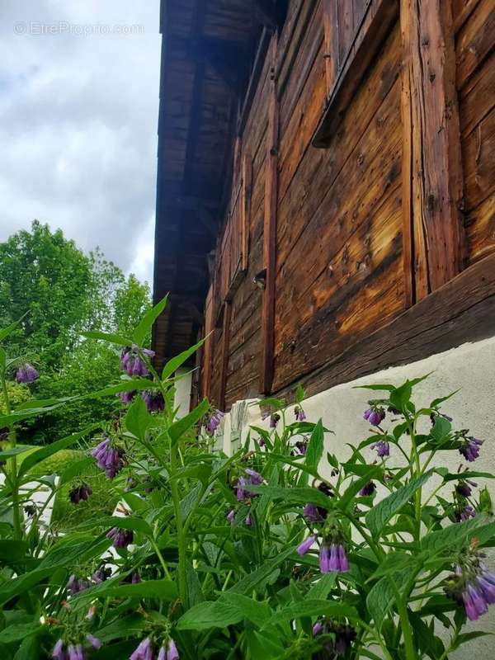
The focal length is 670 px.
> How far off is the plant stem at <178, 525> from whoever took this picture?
About 3.3 feet.
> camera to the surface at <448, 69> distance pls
About 4.8 feet.
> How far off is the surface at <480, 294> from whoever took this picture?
About 4.2 feet.
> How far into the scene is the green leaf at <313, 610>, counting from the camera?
About 2.8 feet.
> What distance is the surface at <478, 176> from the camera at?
About 4.5 feet.
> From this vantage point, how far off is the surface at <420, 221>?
About 4.9 feet.
